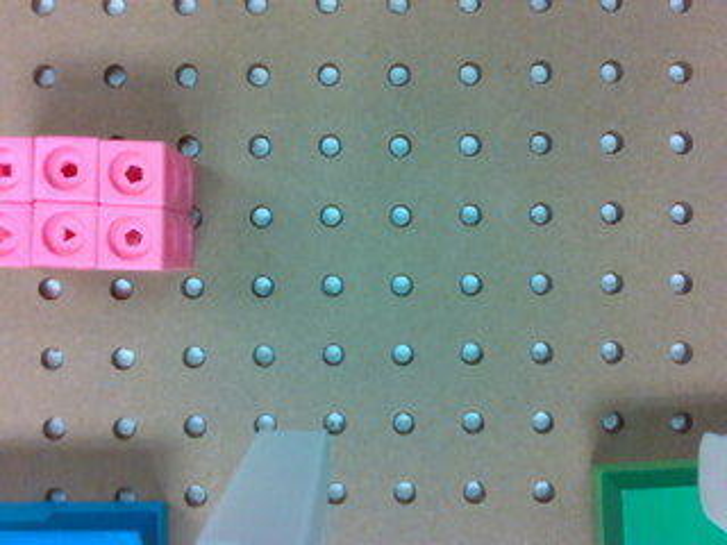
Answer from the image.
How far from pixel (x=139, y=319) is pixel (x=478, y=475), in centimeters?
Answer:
That's roughly 20.9 centimeters.
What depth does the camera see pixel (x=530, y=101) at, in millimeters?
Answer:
It's roughly 255 millimeters from the lens.
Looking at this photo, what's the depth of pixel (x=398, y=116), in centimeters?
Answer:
Roughly 25.5 centimeters from the viewpoint.
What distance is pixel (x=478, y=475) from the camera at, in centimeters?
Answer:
6.9 centimeters.
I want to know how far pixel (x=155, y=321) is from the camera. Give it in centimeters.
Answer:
About 25.6 centimeters.
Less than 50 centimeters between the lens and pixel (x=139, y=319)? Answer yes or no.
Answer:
yes
